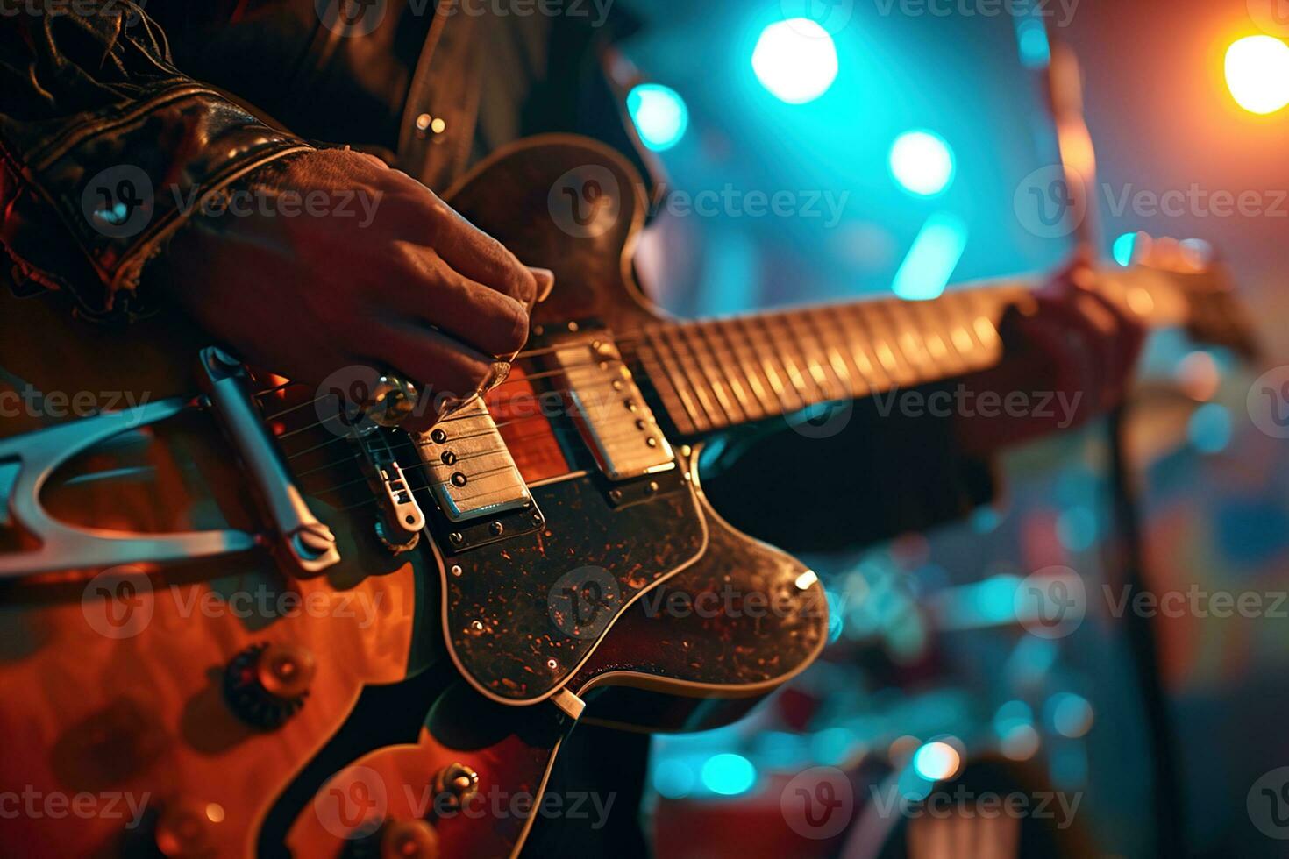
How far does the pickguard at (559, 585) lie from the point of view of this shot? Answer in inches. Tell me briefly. I'd estimate 16.4 inches.
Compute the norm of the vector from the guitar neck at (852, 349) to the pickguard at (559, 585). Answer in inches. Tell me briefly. About 11.0 inches apart.
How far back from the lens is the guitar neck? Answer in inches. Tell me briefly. Its depth is about 24.3 inches.
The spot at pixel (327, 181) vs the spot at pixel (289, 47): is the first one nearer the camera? Yes
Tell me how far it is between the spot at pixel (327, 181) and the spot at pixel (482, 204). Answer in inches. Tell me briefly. It's about 6.0 inches.
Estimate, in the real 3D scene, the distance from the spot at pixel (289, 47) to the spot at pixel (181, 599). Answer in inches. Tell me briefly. Estimated: 11.0 inches.
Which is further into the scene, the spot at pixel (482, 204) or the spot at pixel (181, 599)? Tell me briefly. My answer is the spot at pixel (482, 204).
